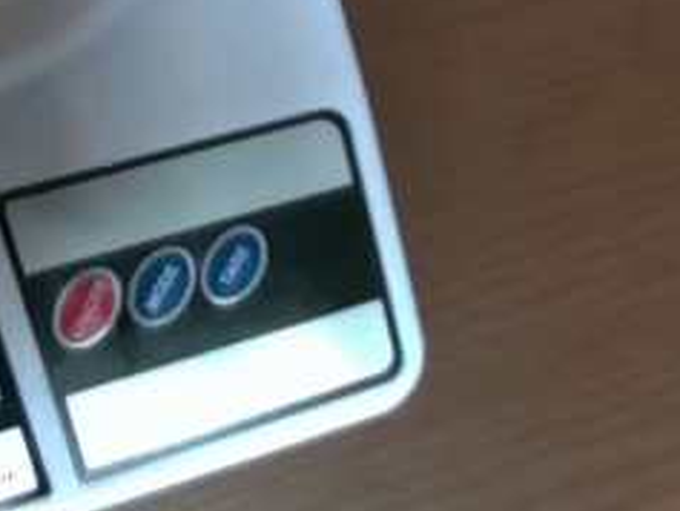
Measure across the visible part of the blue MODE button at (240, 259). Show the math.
Real size: about 1.5 cm
Edges: (205, 294), (262, 238)
Size in pixels = sqrt((262 - 205)^2 + (294 - 238)^2) = 80 px
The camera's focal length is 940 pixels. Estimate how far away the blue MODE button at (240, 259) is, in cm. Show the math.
Distance from the camera = focal length * real size / size in pixels = 940 * 1.5 / 80 = 17.6 cm
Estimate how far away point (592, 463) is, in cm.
21.8
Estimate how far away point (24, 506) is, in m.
0.174
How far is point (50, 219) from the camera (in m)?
0.169
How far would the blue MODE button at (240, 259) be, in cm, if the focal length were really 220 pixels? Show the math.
Distance from the camera = focal length * real size / size in pixels = 220 * 1.5 / 80 = 4.1 cm
